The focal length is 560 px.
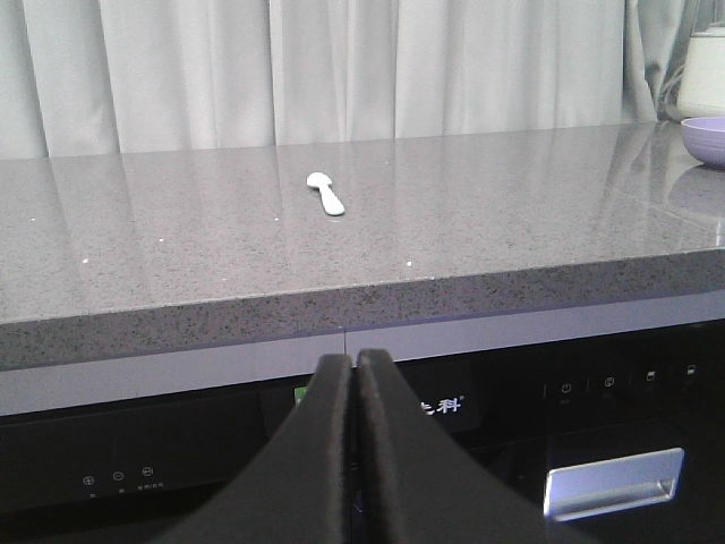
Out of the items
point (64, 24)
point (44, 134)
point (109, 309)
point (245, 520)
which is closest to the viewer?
point (245, 520)

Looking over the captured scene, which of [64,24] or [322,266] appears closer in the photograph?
[322,266]

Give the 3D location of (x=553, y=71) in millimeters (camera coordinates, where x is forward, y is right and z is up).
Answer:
(1117, 397, 347)

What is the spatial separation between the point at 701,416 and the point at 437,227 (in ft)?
1.165

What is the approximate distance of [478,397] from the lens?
55.2 centimetres

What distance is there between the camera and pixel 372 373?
0.351 feet

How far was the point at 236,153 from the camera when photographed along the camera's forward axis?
3.226 ft

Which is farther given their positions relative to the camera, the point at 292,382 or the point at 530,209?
the point at 530,209

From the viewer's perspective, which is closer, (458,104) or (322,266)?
(322,266)

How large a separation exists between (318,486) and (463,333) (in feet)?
1.519

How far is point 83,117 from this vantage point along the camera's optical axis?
3.222 feet

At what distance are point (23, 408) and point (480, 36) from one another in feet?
3.127

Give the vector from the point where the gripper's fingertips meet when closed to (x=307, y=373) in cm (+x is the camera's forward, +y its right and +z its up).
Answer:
(38.5, -3.9, -8.1)

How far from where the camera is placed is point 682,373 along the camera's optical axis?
0.592 meters

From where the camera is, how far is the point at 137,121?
999 millimetres

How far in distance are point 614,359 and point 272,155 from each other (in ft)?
2.040

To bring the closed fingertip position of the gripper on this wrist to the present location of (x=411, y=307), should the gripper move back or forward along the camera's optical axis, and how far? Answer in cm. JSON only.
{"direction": "forward", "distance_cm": 36.5}

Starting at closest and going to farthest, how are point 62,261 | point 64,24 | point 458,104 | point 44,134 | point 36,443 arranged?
1. point 36,443
2. point 62,261
3. point 64,24
4. point 44,134
5. point 458,104

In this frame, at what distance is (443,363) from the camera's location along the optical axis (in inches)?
20.82

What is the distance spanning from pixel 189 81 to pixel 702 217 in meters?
0.810

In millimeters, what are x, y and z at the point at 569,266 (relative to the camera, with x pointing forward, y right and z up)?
(498, 191, -16)

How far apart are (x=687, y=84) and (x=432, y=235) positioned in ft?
2.687

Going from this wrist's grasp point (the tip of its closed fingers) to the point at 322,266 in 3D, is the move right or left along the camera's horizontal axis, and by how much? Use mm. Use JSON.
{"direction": "left", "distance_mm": 26}

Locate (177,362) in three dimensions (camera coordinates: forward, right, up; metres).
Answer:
(0.474, -0.145, -0.095)

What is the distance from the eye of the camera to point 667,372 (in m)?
0.587

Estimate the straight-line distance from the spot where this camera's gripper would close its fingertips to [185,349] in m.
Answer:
0.380

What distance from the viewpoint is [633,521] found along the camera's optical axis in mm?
664
